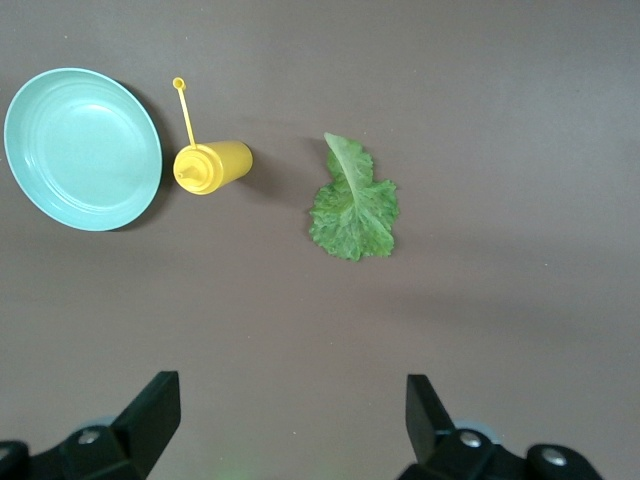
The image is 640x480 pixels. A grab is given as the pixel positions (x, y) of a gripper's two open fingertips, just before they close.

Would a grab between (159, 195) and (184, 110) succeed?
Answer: No

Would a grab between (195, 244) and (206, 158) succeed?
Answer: No

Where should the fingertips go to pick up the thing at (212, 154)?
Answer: [[186, 204], [207, 118]]

